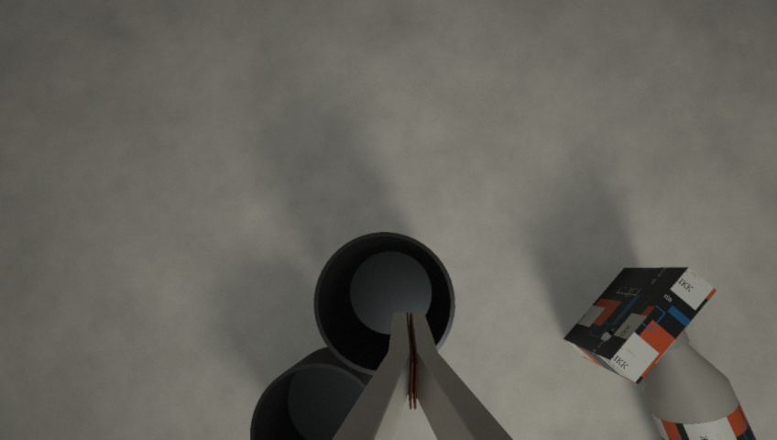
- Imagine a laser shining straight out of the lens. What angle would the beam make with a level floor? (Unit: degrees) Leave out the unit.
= 83
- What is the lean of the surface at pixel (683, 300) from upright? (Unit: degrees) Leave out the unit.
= 90
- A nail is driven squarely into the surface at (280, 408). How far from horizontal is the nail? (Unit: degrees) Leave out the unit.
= 2
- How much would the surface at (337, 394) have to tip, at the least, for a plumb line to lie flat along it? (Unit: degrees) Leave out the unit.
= 90
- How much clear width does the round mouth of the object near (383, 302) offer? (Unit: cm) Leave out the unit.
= 8
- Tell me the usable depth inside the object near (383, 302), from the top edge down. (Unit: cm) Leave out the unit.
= 10
